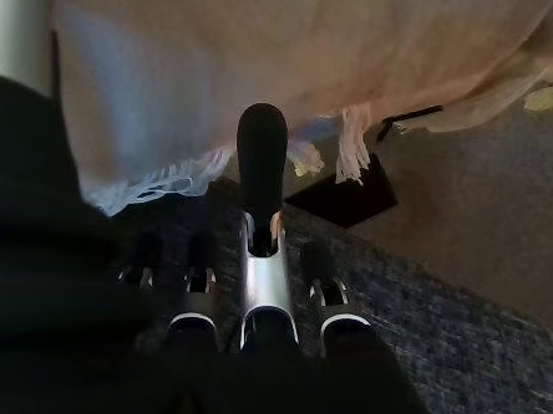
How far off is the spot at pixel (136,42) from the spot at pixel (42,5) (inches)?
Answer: 1.5
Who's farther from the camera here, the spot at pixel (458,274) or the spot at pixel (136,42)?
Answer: spot at pixel (458,274)
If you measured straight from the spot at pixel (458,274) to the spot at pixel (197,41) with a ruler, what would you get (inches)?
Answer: 19.8
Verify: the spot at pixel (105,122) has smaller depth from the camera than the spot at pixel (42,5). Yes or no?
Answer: no
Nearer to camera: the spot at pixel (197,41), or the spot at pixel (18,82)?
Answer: spot at pixel (18,82)
